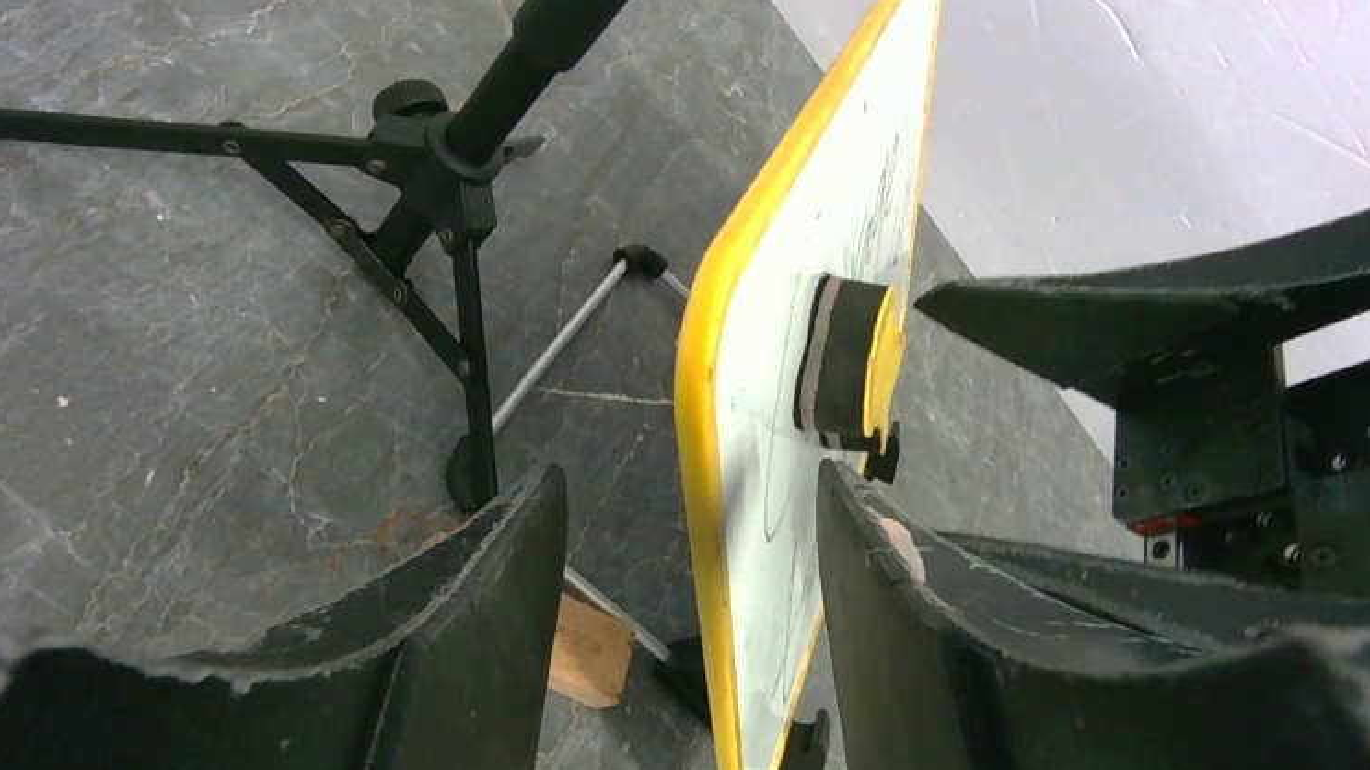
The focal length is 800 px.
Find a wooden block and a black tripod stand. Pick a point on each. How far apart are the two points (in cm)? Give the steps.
Wooden block: pixel (592, 651), depth ≈ 25.2 cm
Black tripod stand: pixel (435, 150), depth ≈ 21.8 cm
Difference in the image plane ≈ 15.4 cm
Depth difference = 25.2 - 21.8 = 3.4 cm
Straight-line distance = √(difference in the image plane² + depth difference²) = √(15.4² + 3.4²) = 15.8 cm
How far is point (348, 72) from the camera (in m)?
0.302
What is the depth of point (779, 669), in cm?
23.1
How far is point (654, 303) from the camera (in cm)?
36.1
